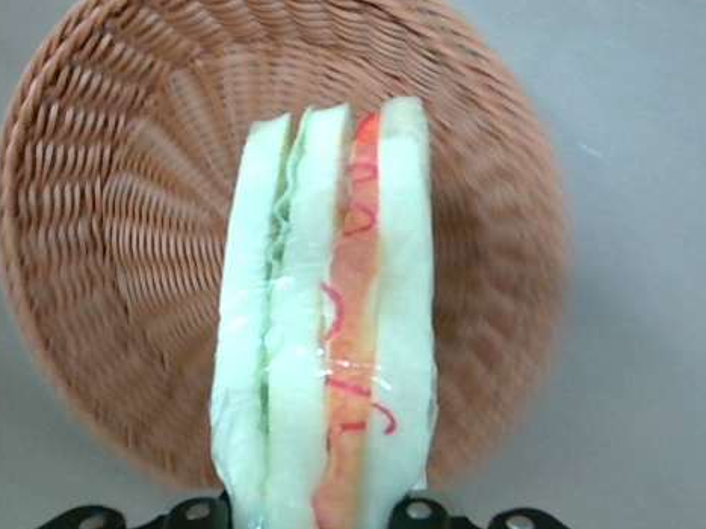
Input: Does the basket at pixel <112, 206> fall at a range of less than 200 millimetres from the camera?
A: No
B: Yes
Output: A
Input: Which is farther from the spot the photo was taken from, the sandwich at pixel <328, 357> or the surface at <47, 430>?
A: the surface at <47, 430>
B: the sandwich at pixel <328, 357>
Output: A
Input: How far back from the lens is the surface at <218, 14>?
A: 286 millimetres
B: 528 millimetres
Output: A
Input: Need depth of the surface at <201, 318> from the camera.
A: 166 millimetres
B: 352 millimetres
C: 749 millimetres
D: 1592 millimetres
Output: B
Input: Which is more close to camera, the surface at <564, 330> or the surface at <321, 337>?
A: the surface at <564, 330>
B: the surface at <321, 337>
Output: B
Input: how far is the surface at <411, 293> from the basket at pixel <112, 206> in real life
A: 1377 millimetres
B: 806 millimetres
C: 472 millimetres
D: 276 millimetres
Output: D
